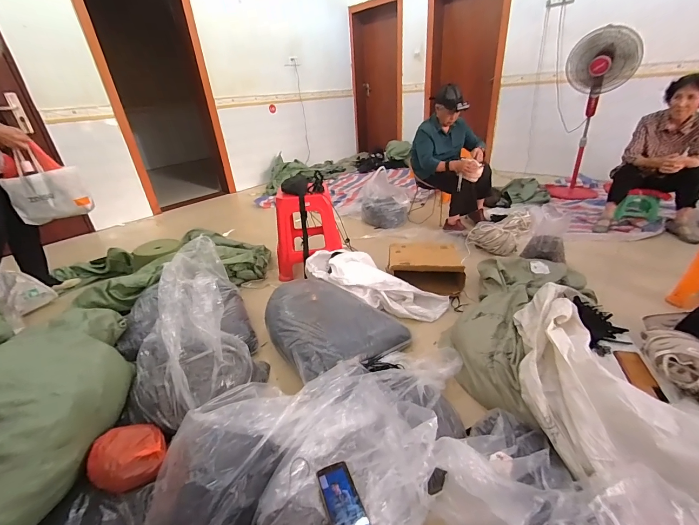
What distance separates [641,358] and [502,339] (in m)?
0.428

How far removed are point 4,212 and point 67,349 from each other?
142.3 centimetres

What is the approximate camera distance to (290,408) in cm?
89.3

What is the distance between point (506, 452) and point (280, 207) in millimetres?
1486

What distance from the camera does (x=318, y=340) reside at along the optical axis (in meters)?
1.140

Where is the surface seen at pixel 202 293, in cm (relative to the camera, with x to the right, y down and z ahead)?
(-52.9, 11.0, 113.7)

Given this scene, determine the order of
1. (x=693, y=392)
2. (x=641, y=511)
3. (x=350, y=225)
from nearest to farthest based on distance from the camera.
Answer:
1. (x=641, y=511)
2. (x=693, y=392)
3. (x=350, y=225)

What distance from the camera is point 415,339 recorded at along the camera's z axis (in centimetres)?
134.6

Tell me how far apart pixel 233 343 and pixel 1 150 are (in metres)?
1.774

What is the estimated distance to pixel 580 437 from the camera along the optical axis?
0.815m

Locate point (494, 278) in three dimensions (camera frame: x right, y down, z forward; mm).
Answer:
(718, 79, 1566)

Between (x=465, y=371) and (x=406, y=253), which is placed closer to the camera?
(x=465, y=371)

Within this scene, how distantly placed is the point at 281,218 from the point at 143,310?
2.698 feet

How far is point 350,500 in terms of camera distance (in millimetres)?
684

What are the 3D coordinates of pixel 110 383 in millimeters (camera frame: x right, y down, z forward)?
(-764, 386, 1009)

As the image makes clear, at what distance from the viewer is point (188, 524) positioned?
70.2 cm

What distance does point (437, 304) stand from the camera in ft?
5.199

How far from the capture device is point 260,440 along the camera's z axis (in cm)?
82.0

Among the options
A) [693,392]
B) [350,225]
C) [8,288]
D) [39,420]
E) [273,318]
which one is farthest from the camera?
[350,225]

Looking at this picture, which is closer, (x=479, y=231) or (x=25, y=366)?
(x=25, y=366)

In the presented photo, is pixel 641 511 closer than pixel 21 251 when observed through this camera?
Yes

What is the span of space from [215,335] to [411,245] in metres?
1.239

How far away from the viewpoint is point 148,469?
0.865 meters
